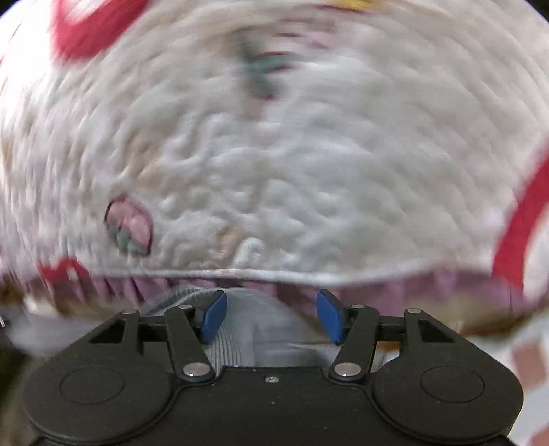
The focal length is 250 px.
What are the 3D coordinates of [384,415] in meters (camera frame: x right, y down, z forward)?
(0.024, 0.037, 0.042)

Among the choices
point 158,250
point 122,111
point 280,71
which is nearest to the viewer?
point 280,71

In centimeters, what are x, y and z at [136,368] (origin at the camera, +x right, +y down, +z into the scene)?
(-3.5, 3.2, 5.4)

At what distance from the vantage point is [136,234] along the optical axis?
0.658 feet

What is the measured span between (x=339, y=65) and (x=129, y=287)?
28.0cm

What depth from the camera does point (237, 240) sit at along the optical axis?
0.19m

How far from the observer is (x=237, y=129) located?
13.8cm

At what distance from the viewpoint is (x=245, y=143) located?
0.14 metres

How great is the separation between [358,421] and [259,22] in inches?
6.57

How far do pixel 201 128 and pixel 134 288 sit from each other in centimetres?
19.4

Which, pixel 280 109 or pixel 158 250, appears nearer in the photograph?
pixel 280 109

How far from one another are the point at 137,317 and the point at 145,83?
0.14 m

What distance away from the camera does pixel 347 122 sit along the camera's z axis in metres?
0.12

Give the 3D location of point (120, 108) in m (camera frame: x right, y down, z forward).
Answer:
(-0.102, -0.091, 0.136)

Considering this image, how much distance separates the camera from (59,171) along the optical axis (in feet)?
0.57

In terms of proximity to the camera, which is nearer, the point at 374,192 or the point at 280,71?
the point at 280,71

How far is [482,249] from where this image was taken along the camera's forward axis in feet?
0.50

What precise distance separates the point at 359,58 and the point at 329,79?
0.02 m

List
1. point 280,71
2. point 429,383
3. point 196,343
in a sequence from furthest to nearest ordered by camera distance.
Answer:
point 280,71, point 196,343, point 429,383

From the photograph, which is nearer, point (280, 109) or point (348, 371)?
point (348, 371)

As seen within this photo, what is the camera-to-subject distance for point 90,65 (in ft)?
0.39

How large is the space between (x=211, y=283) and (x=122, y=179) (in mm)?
114

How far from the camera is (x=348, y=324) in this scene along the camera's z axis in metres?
0.09
